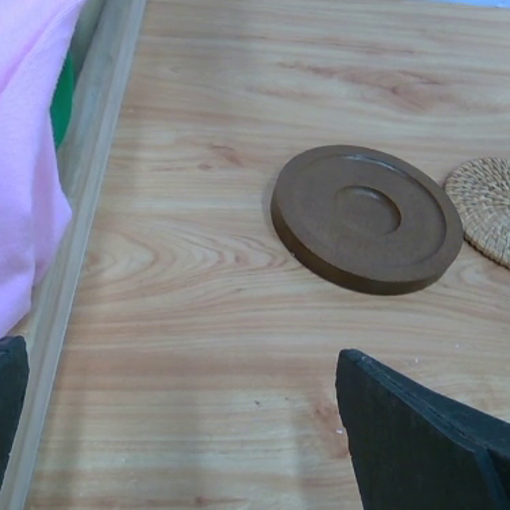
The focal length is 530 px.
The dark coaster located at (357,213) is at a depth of 0.307 m.
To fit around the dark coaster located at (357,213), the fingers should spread 0.106 m.
